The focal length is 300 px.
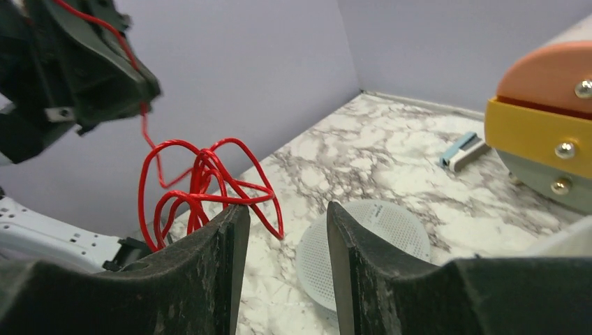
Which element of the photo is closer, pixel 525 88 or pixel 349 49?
pixel 525 88

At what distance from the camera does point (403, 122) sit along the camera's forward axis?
775 millimetres

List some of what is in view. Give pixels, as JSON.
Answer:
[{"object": "red cable", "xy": [203, 174]}]

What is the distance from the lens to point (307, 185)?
0.71m

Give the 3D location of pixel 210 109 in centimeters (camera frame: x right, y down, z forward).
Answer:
(-23.0, -15.7, 79.7)

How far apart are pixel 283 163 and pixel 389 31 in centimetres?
44.4

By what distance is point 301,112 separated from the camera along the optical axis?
0.94 m

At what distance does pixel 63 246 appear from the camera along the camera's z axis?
0.47 m

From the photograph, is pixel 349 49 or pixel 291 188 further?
pixel 349 49

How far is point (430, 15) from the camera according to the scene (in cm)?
66.5

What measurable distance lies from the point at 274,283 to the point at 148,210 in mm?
460

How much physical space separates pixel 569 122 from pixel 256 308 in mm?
512

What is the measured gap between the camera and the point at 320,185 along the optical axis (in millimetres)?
696

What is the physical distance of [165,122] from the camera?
0.75 m

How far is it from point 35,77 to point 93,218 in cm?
55.9

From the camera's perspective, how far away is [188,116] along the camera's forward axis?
0.77m

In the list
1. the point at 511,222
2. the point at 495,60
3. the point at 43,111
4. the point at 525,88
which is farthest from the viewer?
the point at 495,60

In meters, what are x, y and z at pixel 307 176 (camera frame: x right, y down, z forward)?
(0.024, 0.017, 0.740)
